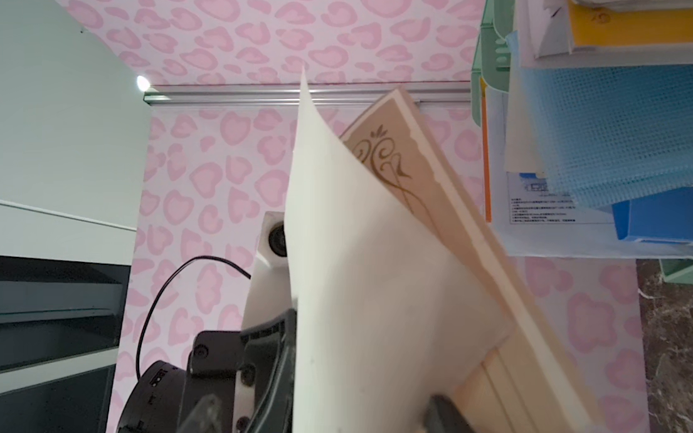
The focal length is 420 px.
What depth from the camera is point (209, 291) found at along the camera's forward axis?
853 millimetres

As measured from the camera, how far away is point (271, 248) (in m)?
0.26

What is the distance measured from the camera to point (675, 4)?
0.23 m

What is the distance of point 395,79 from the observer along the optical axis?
80.3 cm

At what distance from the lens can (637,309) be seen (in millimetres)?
742

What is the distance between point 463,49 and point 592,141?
1.430ft

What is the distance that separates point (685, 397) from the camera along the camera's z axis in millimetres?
589

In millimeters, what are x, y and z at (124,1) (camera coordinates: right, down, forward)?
(-359, -323, 631)

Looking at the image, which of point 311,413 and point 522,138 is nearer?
point 311,413

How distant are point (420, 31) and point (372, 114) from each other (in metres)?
0.58

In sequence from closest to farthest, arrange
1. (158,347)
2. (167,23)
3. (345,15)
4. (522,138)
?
(522,138) < (345,15) < (167,23) < (158,347)

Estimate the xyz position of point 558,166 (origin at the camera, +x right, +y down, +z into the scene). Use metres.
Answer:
(0.152, -0.035, 0.314)

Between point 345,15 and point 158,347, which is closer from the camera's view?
point 345,15

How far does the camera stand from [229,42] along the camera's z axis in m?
0.72

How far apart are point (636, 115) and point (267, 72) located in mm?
653

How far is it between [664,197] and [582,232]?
0.10 meters

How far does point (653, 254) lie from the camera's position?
0.43m

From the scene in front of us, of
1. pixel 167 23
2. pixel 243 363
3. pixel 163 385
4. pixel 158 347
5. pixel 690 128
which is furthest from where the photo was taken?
pixel 158 347

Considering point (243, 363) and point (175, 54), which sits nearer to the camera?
point (243, 363)

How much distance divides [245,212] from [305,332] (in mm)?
744

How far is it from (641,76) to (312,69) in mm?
575

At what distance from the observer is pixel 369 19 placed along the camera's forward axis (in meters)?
0.63

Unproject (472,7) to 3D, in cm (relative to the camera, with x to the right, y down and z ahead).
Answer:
(17.7, -27.9, 59.2)
